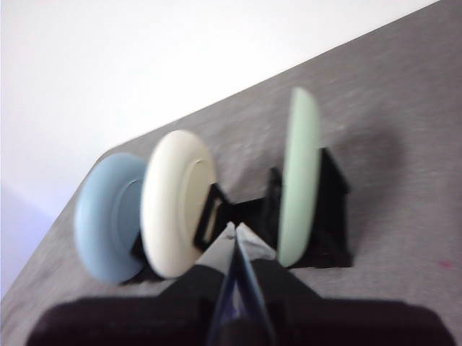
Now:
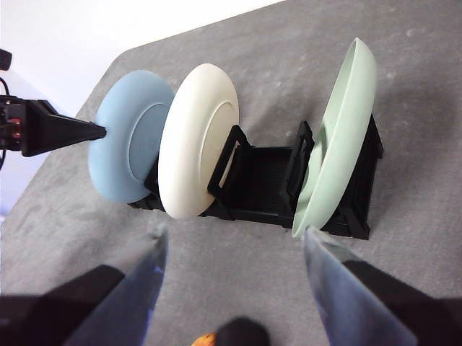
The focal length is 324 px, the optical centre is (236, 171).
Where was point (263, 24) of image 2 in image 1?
[229, 108]
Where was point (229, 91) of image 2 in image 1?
[203, 151]
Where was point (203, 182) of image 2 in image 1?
[188, 234]
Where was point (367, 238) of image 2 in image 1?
[352, 264]
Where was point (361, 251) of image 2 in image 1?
[349, 279]
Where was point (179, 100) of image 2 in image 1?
[158, 158]
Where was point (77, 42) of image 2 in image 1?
[61, 148]
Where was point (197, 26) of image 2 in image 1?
[172, 119]
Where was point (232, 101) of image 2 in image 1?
[207, 159]
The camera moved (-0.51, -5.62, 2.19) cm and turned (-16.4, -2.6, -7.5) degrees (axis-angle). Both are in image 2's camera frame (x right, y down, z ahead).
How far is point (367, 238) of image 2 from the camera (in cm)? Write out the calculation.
Match in image 1: (352, 264)
Lens distortion: small
Corrected for the turn = (352, 264) rotated by (16.4, 2.6, 7.5) degrees = (356, 184)
Shift in y = 184 - 238 = -54 px
Pixels from centre = 184 - 171 = 13 px
Depth = (focal length * move down - pixels from centre * move ahead) / shift = (324 * (-5.62) - 13 * 2.19) / (-54) = (-1820.88 - 28.47) / (-54) = -1849.35 / (-54) = 34.2 cm
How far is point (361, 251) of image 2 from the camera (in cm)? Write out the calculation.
Match in image 1: (349, 279)
Lens distortion: small
Corrected for the turn = (349, 279) rotated by (16.4, 2.6, 7.5) degrees = (350, 198)
Shift in y = 198 - 251 = -53 px
Pixels from centre = 198 - 171 = 27 px
Depth = (focal length * move down - pixels from centre * move ahead) / shift = (324 * (-5.62) - 27 * 2.19) / (-53) = (-1820.88 - 59.13) / (-53) = -1880.01 / (-53) = 35.5 cm
